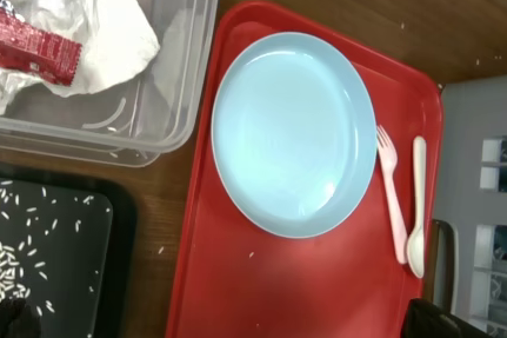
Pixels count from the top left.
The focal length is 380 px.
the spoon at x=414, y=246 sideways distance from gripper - right: 8.4 in
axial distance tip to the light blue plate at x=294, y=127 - 11.1 in
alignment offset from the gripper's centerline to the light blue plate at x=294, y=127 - right: 2.8 in, down: 1.6 in
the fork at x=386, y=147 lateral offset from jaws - right: 7.0 in
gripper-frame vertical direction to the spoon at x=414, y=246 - down
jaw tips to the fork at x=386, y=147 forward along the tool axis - 12.3 in
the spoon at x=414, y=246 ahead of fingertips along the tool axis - 10.9 in
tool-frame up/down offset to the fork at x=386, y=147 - down: 2.9 in
